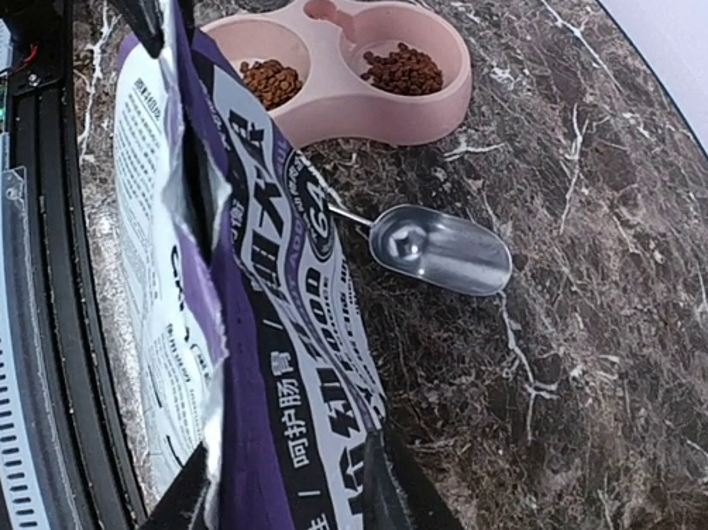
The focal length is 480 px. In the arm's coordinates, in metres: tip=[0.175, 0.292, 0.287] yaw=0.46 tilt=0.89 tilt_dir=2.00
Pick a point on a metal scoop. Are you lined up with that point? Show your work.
Metal scoop: at (443, 250)
Spot straight below the gripper: (288, 428)
Offset right in the image ≈ 0.116 m
Offset up in the image ≈ 0.129 m
Image right, in the arm's axes = (cos(yaw), sin(yaw)) = (cos(0.46), sin(0.46)) = (0.896, 0.444)
Image up, in the arm's axes = (-sin(yaw), cos(yaw)) = (-0.444, 0.896)
Move = offset right × image right + offset up × image up = 0.116 × (0.896, 0.444) + 0.129 × (-0.444, 0.896) = (0.047, 0.167) m
New position = tip + move = (0.175, 0.292) + (0.047, 0.167) = (0.222, 0.459) m
Length of the move = √(0.047² + 0.167²) = 0.173 m
Lined up (within 0.02 m)? 0.173 ≥ 0.02, so no
